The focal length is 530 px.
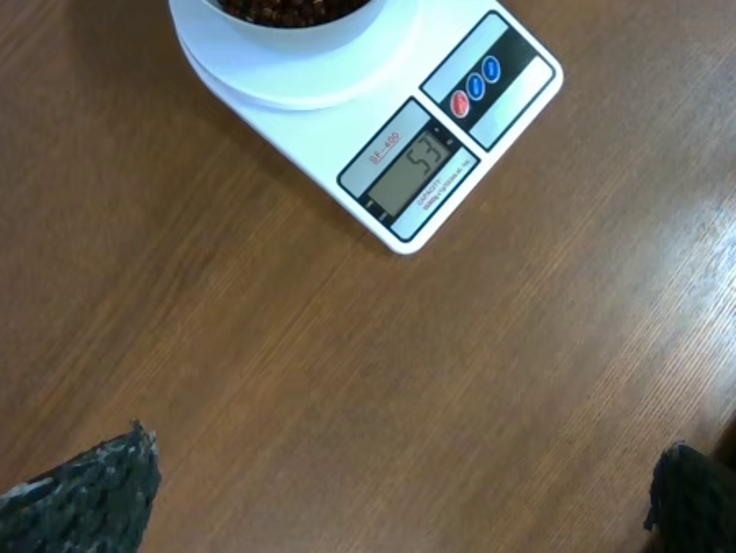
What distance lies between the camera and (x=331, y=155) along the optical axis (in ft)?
1.005

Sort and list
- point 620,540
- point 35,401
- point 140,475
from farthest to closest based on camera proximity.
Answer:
point 35,401 > point 620,540 > point 140,475

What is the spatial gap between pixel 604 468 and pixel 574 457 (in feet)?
0.064

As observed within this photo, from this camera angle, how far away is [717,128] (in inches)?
12.72

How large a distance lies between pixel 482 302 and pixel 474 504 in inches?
4.68

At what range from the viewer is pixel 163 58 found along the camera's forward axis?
34.1cm

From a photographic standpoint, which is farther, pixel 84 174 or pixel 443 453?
pixel 84 174

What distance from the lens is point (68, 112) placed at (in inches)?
13.36

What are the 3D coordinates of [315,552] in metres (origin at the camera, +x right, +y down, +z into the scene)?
(-0.030, 0.159, 0.308)

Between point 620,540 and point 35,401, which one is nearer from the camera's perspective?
point 620,540

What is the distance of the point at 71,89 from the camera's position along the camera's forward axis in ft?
1.118

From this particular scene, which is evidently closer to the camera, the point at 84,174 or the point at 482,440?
the point at 482,440

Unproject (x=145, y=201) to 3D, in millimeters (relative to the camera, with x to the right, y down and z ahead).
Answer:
(-133, -45, 332)

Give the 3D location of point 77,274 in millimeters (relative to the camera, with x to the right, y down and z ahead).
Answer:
(-170, -1, 329)

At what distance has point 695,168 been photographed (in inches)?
12.64

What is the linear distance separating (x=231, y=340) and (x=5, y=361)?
0.131 m

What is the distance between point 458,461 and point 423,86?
0.221m

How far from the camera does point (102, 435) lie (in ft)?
1.046

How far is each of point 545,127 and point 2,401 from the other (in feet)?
1.187

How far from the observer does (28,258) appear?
0.331m

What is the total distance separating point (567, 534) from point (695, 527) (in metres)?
0.257

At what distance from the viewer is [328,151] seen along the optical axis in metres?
0.306

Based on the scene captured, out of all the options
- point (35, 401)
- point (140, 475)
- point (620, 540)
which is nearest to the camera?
point (140, 475)
